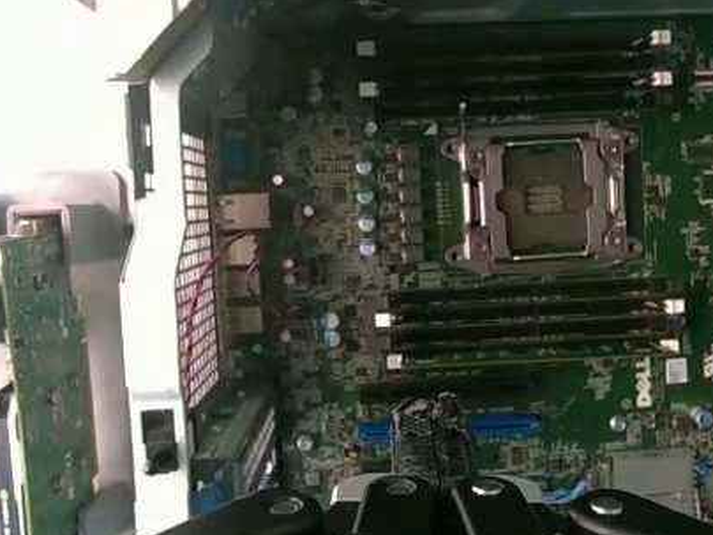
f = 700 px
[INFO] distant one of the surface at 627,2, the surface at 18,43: The surface at 18,43.
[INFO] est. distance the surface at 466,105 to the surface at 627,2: 0.092 meters.
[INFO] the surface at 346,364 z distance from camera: 0.366 meters.
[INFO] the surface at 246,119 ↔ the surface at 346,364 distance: 0.136 meters.
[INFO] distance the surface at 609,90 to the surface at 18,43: 0.314 meters.
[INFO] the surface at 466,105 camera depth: 0.350 meters.
